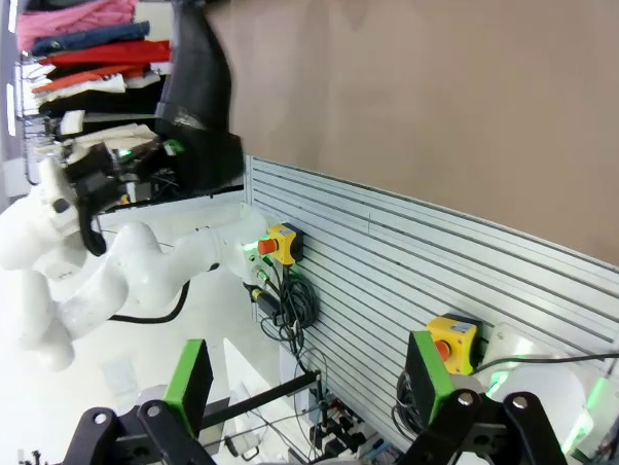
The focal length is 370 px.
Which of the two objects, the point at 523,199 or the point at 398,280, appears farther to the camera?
the point at 398,280

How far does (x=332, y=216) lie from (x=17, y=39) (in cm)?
190.8

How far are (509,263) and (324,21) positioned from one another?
1.439ft

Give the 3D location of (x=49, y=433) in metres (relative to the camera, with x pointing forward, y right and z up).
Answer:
(1.296, -1.255, -0.974)

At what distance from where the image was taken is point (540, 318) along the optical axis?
0.446 metres

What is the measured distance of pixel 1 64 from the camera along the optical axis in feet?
6.938

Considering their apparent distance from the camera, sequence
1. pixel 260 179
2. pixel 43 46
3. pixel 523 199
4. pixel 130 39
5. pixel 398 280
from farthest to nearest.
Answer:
pixel 130 39
pixel 43 46
pixel 260 179
pixel 398 280
pixel 523 199

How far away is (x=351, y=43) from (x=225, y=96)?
0.594ft

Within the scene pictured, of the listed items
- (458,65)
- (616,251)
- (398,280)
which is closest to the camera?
(616,251)

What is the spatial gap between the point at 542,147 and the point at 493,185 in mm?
68

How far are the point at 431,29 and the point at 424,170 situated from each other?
16.2 centimetres

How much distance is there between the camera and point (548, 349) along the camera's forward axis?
43.5cm

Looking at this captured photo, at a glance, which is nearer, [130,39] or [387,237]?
[387,237]

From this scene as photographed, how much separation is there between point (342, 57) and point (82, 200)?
403 mm

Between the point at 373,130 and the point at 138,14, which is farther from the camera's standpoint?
the point at 138,14

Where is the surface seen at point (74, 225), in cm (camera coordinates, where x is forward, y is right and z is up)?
(44.0, -32.1, 1.0)

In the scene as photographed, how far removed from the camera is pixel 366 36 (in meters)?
0.430

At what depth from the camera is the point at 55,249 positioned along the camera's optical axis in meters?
0.460

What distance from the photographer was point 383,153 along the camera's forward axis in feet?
1.499

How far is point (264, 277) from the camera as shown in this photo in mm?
988

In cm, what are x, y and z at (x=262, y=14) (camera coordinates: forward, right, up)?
(60.4, -8.4, 40.2)

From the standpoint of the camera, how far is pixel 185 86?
17.04 inches

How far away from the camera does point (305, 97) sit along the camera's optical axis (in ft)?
1.835
